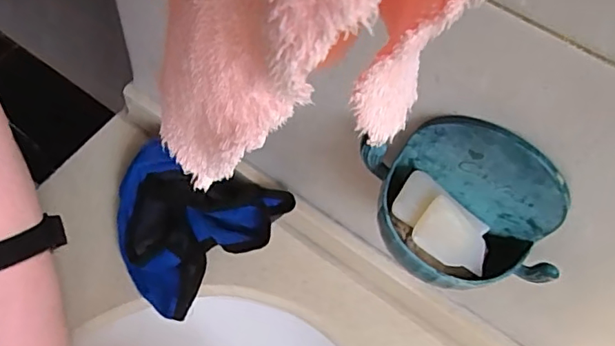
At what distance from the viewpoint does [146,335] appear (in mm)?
534

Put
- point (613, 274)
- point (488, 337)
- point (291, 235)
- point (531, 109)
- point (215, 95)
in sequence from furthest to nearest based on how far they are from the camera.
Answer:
point (291, 235) → point (488, 337) → point (613, 274) → point (531, 109) → point (215, 95)

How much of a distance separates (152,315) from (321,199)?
0.214 metres

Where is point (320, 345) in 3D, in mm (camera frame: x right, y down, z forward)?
(12, 182, 585)

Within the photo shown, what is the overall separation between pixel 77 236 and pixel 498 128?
37.5 centimetres

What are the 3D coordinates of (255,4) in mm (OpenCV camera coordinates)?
(-9, -28, 88)

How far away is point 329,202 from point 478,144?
194 millimetres

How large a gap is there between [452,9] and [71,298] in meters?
0.445

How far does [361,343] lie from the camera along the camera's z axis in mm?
478

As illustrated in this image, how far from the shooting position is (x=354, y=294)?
496mm

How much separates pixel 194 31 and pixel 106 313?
15.77 inches

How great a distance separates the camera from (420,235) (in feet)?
1.049

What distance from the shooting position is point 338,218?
47.9cm

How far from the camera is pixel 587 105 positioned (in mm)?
252

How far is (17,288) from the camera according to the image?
33.9cm

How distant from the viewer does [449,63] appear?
27.4cm

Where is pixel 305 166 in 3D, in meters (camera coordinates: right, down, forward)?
(-0.002, -0.005, 0.445)

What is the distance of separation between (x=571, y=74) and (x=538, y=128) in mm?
39

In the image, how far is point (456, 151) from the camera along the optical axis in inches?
12.25

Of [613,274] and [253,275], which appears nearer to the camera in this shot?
[613,274]

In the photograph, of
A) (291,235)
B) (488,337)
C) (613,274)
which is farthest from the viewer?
(291,235)

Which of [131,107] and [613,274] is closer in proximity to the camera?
[613,274]

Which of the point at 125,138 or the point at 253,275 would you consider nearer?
the point at 253,275
